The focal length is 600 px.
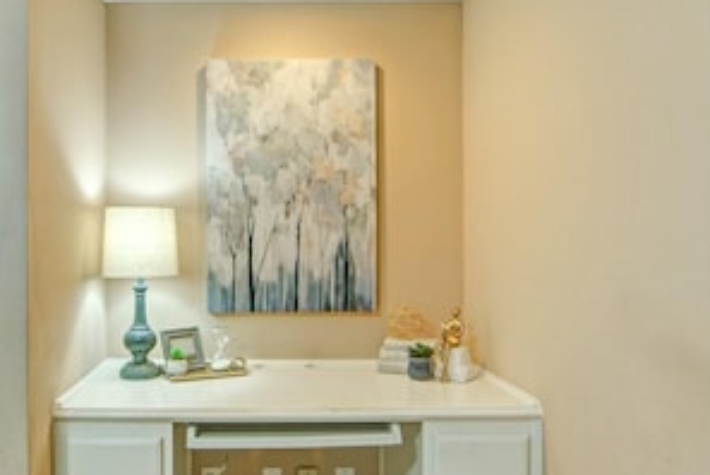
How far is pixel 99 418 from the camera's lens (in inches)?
62.9

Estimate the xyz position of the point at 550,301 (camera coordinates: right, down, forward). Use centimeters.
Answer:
(52, 18, 184)

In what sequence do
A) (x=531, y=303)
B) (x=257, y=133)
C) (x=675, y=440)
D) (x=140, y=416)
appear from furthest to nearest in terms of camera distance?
(x=257, y=133) → (x=531, y=303) → (x=140, y=416) → (x=675, y=440)

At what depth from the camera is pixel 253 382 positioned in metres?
2.03

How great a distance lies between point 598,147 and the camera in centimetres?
159

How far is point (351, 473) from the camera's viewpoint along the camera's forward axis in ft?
7.86

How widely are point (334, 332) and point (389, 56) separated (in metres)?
1.12

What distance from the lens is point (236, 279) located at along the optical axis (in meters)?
2.31

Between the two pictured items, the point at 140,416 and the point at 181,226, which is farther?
the point at 181,226

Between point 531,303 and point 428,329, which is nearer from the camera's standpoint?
point 531,303

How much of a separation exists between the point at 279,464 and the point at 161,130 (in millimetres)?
1405

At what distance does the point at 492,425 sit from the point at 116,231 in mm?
1360

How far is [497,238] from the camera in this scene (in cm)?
220

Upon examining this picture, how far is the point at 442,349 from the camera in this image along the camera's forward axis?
87.7 inches

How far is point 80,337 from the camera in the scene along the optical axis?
1.88m

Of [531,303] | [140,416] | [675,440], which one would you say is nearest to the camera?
[675,440]

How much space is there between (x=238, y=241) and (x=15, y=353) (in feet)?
3.36

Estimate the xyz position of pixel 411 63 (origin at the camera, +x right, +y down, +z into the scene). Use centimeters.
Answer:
(19, -69, 246)

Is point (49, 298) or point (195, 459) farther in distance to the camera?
point (195, 459)

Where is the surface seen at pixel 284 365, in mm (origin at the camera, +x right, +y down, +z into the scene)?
(-303, 500, 2312)

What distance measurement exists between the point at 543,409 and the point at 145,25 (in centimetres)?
195

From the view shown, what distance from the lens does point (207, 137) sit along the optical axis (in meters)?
2.28

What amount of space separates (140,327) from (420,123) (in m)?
1.35
